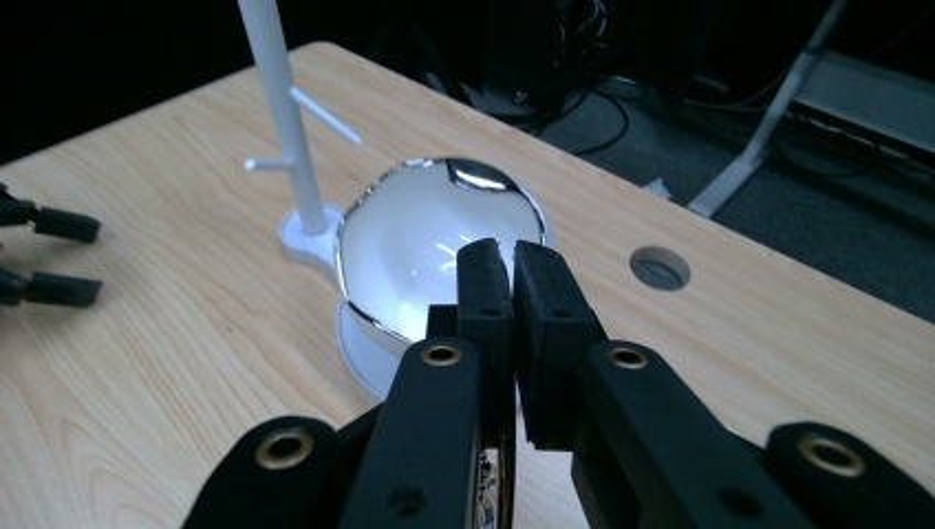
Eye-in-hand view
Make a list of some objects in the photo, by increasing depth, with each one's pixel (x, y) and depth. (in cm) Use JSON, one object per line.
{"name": "white stand", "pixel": [318, 250], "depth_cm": 38.6}
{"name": "white stand", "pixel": [750, 159], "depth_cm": 147.8}

